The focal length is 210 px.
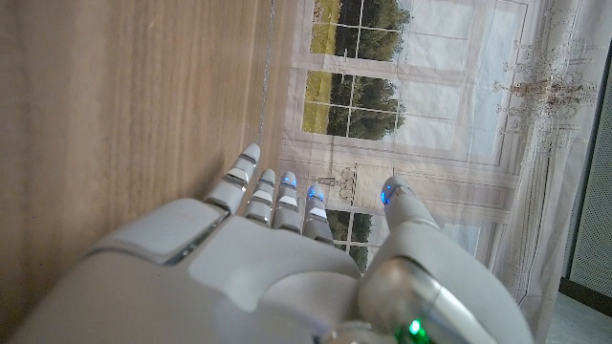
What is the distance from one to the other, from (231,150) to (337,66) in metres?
0.46

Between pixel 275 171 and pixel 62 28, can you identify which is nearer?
pixel 62 28

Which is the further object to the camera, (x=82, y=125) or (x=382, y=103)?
(x=382, y=103)

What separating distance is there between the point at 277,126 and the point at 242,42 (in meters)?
0.27

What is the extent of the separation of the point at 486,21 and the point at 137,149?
2.623 feet

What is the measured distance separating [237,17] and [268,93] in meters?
0.15

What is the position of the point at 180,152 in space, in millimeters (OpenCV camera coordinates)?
(-81, -16, 133)

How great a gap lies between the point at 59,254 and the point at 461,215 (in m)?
0.74

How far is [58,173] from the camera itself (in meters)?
0.07

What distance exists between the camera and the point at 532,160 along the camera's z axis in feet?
1.92

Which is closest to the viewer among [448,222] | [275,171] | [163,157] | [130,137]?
[130,137]

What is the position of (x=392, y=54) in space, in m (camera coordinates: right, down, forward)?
(0.219, -0.306, 0.564)

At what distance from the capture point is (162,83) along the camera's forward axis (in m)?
0.11

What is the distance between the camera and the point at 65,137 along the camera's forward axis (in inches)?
2.78

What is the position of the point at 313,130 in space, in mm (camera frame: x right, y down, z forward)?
(9, -125, 583)

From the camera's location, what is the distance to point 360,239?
60.8 cm

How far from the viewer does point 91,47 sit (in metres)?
0.07

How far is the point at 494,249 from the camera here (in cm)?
61.0

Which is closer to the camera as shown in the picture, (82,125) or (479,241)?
(82,125)

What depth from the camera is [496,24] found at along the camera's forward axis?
0.56 meters

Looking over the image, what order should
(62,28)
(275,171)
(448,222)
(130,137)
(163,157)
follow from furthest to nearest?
(448,222), (275,171), (163,157), (130,137), (62,28)

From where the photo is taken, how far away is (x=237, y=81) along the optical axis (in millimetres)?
212
